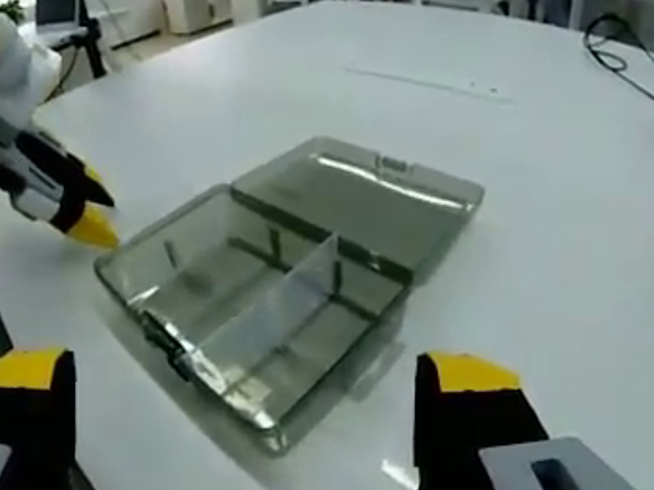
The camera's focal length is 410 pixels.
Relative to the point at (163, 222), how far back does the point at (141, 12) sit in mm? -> 3678
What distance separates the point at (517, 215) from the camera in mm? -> 313
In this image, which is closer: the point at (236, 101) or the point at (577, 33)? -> point at (236, 101)
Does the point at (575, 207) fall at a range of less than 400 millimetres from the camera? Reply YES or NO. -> YES.
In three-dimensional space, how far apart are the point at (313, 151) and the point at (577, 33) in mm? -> 862
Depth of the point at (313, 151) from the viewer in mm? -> 353
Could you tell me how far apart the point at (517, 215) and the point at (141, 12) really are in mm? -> 5109
